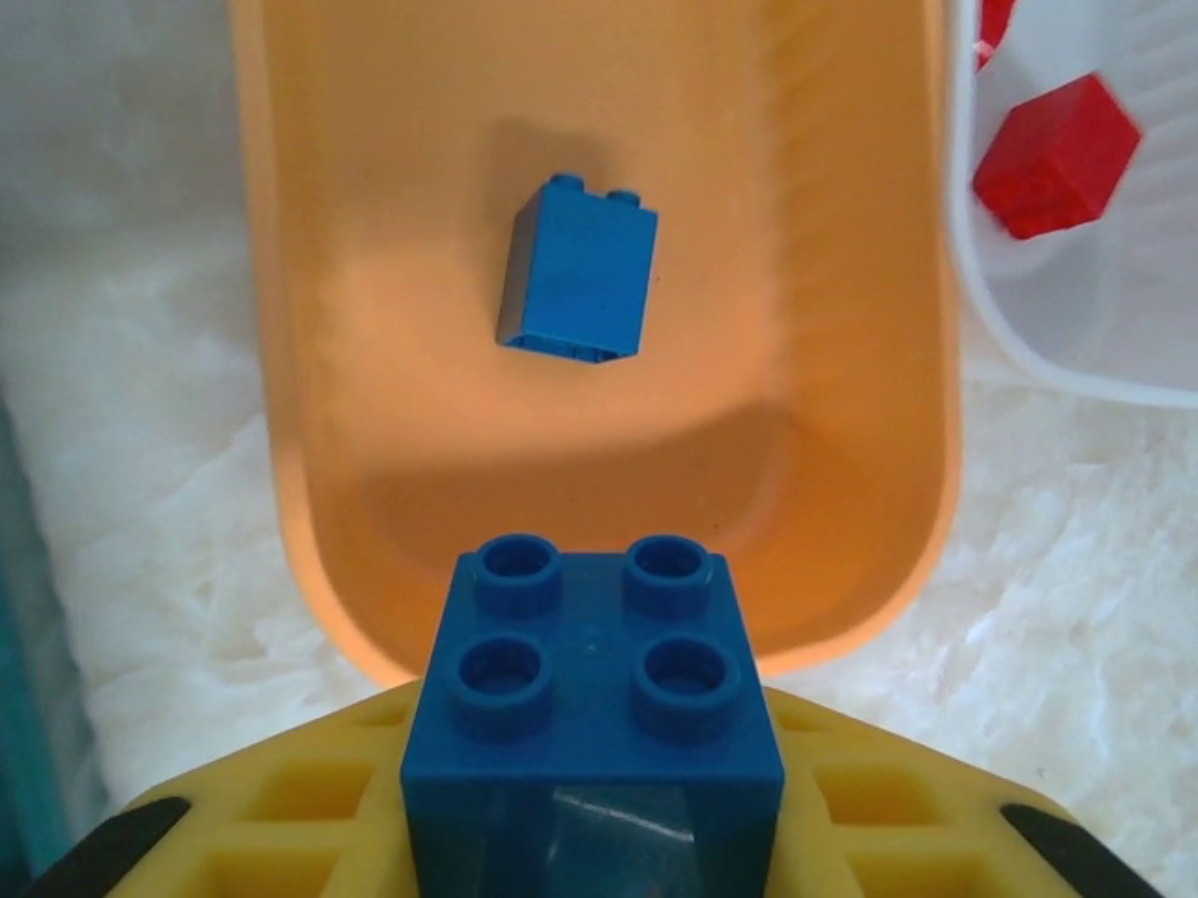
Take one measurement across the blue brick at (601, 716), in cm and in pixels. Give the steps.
True size ~ 3.0 cm
Edges: (416, 716), (768, 716)
Size in pixels = 768 - 416 = 352 px
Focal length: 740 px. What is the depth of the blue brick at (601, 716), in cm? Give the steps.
Distance from the camera = focal length * true size / size in pixels = 740 * 3.0 / 352 = 6.3 cm
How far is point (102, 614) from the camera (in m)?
0.18
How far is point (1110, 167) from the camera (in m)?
0.25
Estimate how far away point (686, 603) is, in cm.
7.4
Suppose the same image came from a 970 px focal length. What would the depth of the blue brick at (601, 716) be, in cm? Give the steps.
Distance from the camera = focal length * true size / size in pixels = 970 * 3.0 / 352 = 8.3 cm
